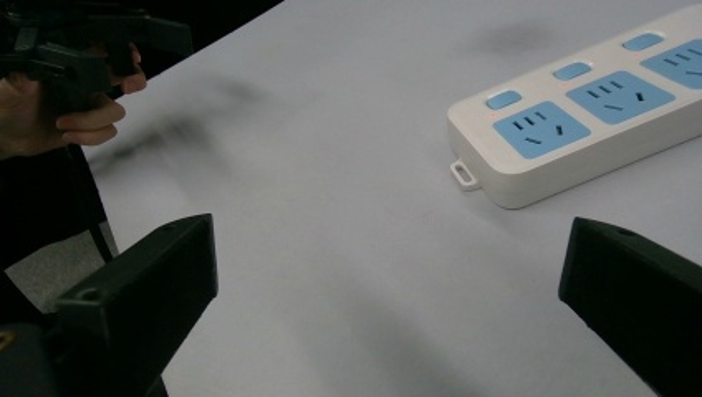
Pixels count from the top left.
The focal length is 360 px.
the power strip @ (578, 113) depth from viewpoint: 7.1 inches
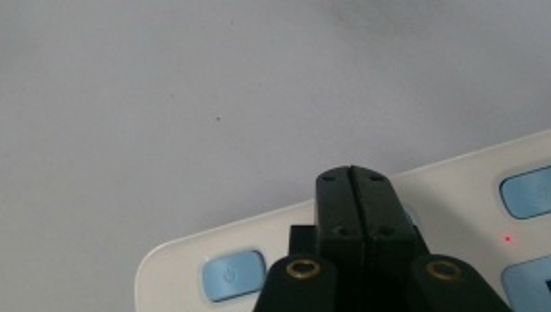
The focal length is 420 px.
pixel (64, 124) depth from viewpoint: 7.7 inches
